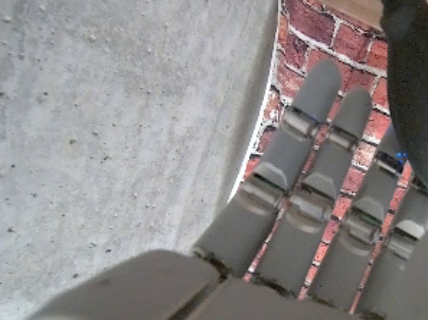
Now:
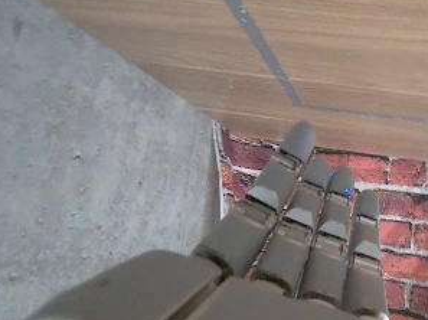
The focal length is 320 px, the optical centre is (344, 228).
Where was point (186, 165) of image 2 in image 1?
[249, 1]
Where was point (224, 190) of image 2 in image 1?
[277, 46]
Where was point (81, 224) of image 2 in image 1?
[151, 15]
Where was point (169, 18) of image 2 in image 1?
out of view
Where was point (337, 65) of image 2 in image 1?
out of view
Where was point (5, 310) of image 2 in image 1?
[82, 67]
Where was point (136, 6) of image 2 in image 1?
out of view
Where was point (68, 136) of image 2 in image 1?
out of view
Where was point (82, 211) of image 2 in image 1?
[155, 1]
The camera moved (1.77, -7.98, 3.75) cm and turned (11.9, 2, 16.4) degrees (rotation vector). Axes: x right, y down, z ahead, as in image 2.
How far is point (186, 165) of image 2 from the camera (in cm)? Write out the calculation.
In image 1: (249, 1)
Lens distortion: small, but non-square pixels can throw off triangulation
Estimated depth ~ 60.3 cm
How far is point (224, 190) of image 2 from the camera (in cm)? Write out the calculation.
In image 1: (277, 46)
Lens distortion: small, but non-square pixels can throw off triangulation
Estimated depth ~ 69.7 cm
